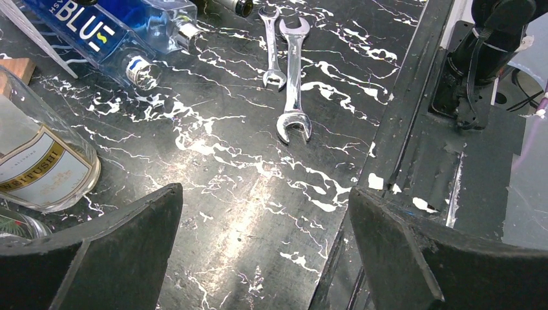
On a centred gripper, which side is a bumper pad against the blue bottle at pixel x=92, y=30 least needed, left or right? right
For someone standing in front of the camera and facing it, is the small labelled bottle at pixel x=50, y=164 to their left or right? right
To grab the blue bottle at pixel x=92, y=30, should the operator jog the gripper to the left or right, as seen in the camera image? left
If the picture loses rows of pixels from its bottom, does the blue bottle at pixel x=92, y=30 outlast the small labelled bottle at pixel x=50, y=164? yes
